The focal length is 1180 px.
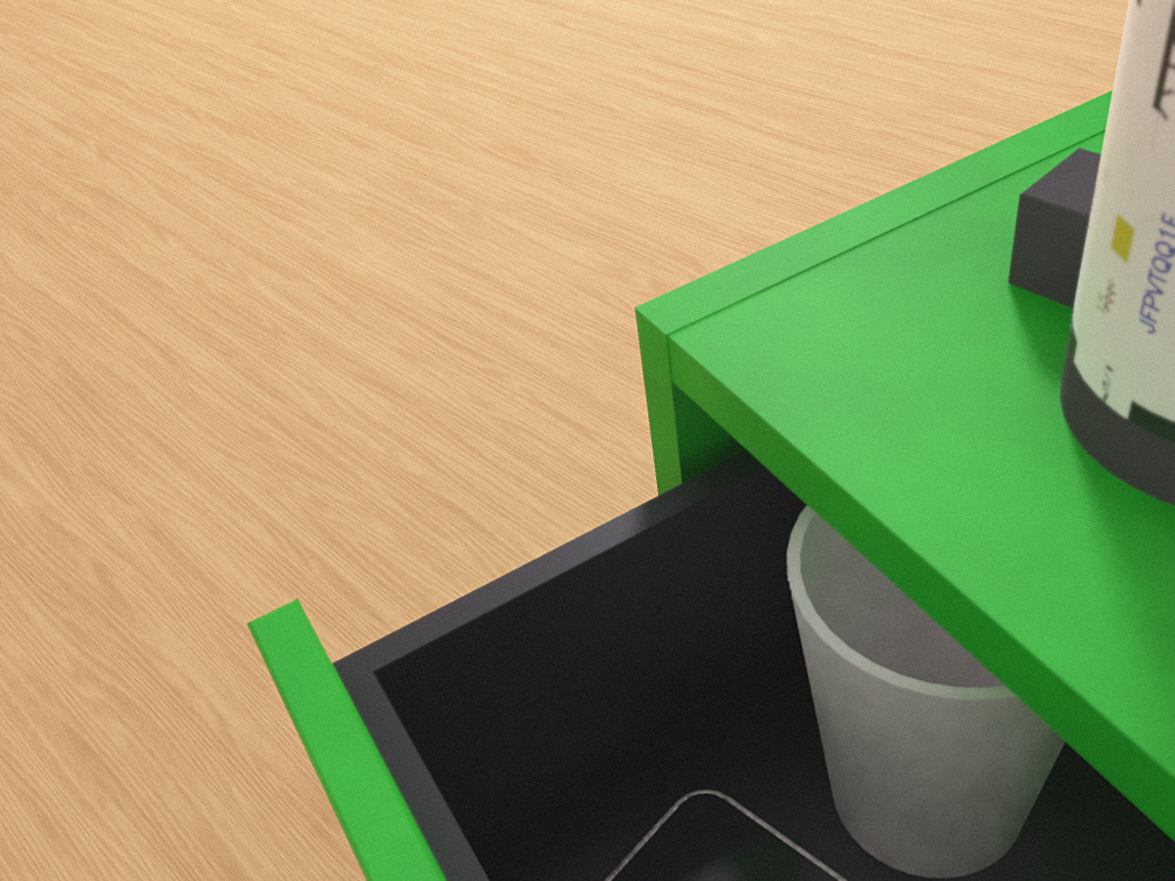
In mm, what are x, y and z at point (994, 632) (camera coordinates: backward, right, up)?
(-213, 73, -35)

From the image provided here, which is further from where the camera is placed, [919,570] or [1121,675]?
[919,570]

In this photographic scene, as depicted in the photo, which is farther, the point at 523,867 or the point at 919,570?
the point at 523,867

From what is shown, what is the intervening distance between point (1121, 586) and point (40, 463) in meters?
0.700

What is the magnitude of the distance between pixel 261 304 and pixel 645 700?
0.604 meters

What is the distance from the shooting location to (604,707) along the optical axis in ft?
1.068

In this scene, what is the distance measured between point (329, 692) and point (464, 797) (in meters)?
0.091

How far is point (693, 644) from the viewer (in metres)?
0.331

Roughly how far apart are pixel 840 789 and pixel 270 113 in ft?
3.098

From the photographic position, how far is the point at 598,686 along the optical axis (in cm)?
31.9

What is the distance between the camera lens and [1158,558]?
216mm

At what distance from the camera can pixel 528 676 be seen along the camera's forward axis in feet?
0.987

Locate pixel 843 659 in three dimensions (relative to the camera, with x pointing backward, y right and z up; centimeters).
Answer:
(-25.7, 5.6, -4.8)

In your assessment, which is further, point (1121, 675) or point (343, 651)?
point (343, 651)

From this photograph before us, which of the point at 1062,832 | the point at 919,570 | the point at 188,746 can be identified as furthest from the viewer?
the point at 188,746

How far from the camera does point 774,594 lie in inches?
13.31

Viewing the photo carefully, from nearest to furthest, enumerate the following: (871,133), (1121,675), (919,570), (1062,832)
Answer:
(1121,675) → (919,570) → (1062,832) → (871,133)

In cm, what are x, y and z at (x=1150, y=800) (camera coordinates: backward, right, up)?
(-19.3, 9.2, -5.9)

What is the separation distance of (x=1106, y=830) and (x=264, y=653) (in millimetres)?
230

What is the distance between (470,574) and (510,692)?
33.7 cm

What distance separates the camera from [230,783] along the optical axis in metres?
0.556

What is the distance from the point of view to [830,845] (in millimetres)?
328

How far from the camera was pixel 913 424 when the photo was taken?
25.1 cm
